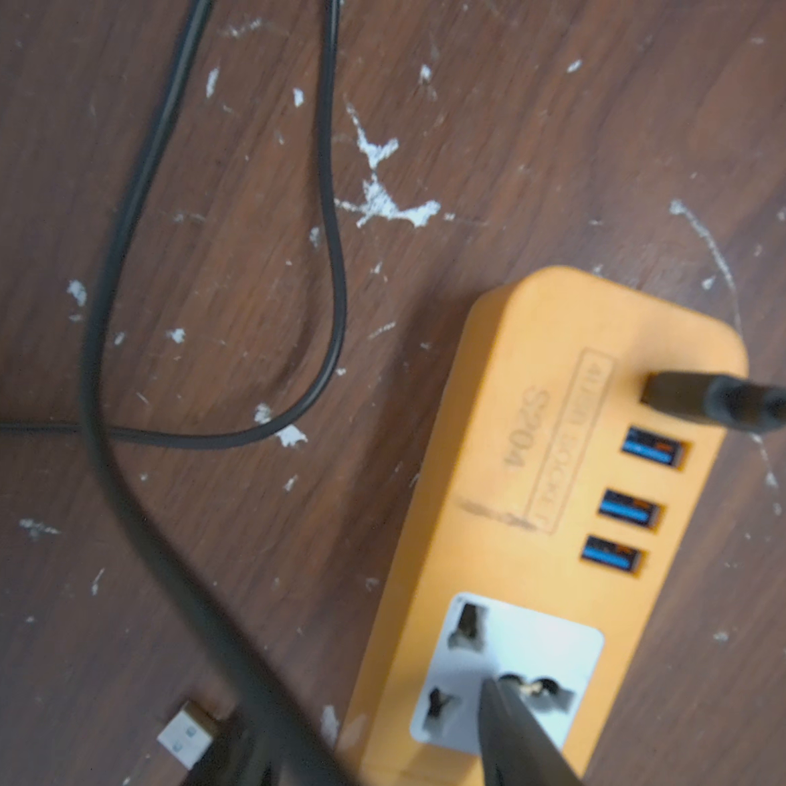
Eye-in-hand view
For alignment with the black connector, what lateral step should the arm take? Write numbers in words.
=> six centimetres right
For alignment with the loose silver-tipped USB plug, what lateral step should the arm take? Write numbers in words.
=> five centimetres left
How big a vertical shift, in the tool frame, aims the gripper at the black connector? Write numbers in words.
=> six centimetres up
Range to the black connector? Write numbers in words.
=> seven centimetres
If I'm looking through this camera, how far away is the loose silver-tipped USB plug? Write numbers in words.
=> thirteen centimetres
